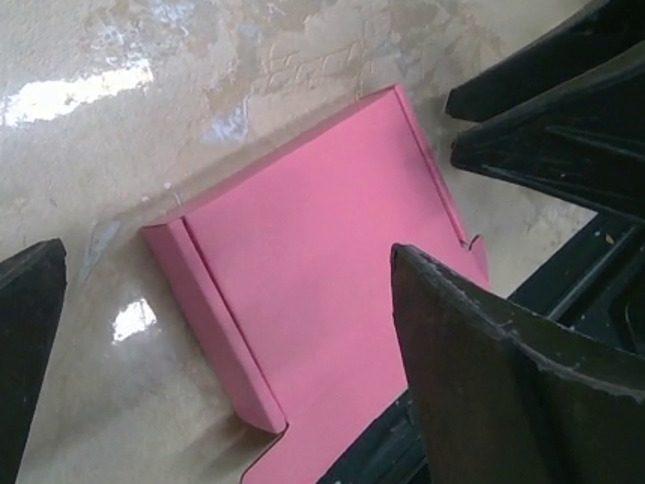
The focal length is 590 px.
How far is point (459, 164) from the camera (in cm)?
23.6
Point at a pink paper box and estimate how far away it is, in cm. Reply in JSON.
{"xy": [272, 259], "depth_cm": 20.3}
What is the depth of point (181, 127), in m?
0.221
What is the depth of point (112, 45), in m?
0.210
